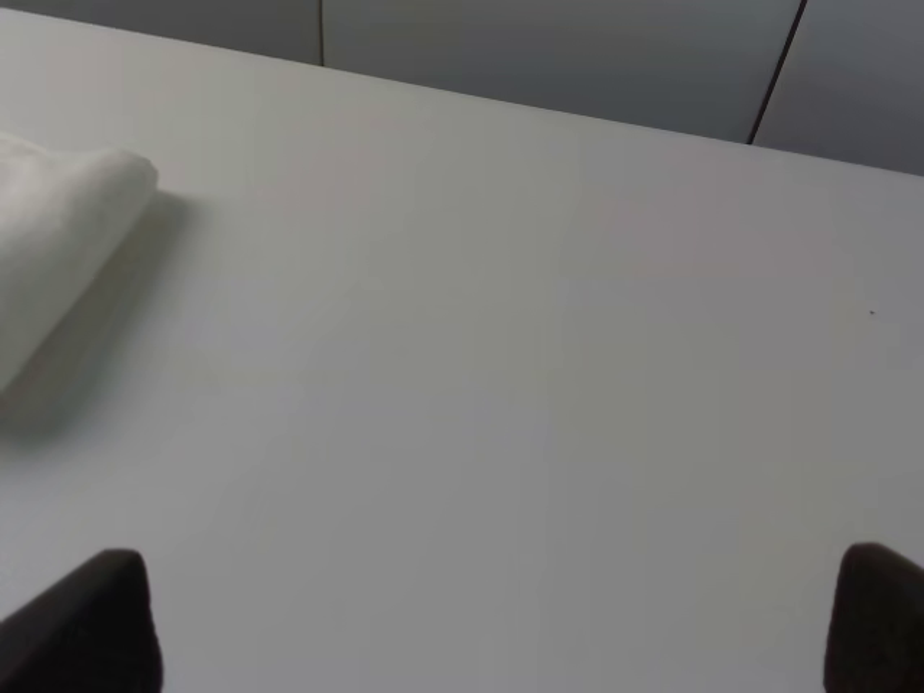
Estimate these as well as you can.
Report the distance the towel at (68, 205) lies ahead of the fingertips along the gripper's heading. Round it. Around 38 cm forward.
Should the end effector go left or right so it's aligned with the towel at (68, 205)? Left, as far as I can tell.
